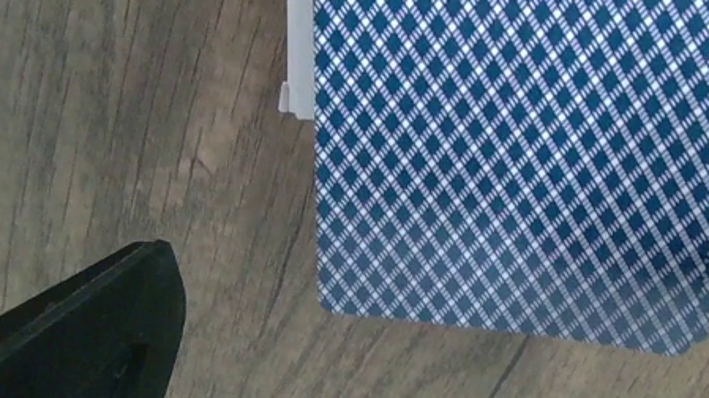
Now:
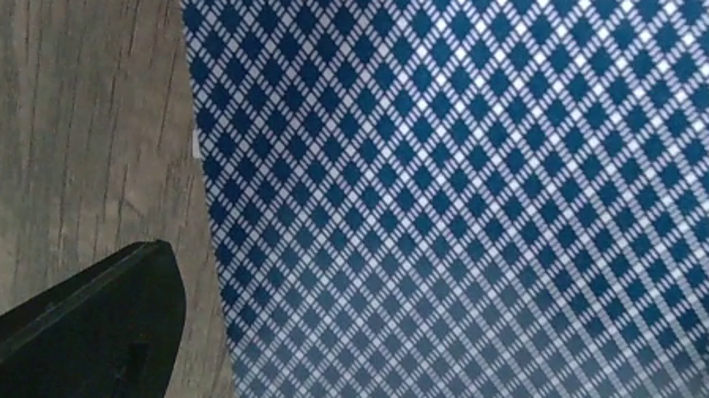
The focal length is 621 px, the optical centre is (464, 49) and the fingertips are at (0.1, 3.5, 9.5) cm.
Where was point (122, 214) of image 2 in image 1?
[193, 171]
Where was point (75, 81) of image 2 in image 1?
[164, 51]
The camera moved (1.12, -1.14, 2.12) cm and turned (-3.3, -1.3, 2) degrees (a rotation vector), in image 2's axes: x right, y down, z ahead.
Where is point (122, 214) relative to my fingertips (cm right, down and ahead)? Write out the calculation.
Match in image 1: (193, 171)
Lens distortion: small
Corrected for the turn = (193, 171) rotated by (3.3, 1.3, -2) degrees = (216, 142)
Disparity in x = 216 - 122 = 94 px
Pixels from centre = 216 - 464 = -248 px
Depth = (focal length * move right - pixels from centre * move ahead) / disparity = (621 * 1.12 - (-248) * 2.12) / 94 = (695.52 - (-525.76)) / 94 = 1221.28 / 94 = 13.0 cm
Right of the camera = (x - centre x) * depth / focal length = (122 - 464) * 13.0 / 621 = -7.2 cm
Down from the camera = (y - centre y) * depth / focal length = (214 - 49) * 13.0 / 621 = 3.5 cm
Offset = (right, down, depth) - fingertips = (-7.2, 3.5, 13.0) - (0.1, 3.5, 9.5) = (-7.3, 0.0, 3.5) cm
Is that point where the fingertips would close? no
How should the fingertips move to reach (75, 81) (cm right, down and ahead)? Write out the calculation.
Match in image 1: (164, 51)
Lens distortion: small
Corrected for the turn = (164, 51) rotated by (3.3, 1.3, -2) degrees = (181, 26)
Disparity in x = 181 - 75 = 106 px
Pixels from centre = 181 - 464 = -283 px
Depth = (focal length * move right - pixels from centre * move ahead) / disparity = (621 * 1.12 - (-283) * 2.12) / 106 = (695.52 - (-599.96)) / 106 = 1295.48 / 106 = 12.2 cm
Right of the camera = (x - centre x) * depth / focal length = (75 - 464) * 12.2 / 621 = -7.6 cm
Down from the camera = (y - centre y) * depth / focal length = (81 - 49) * 12.2 / 621 = 0.6 cm
Offset = (right, down, depth) - fingertips = (-7.6, 0.6, 12.2) - (0.1, 3.5, 9.5) = (-7.7, -2.9, 2.7) cm
Is that point where the fingertips would close? no
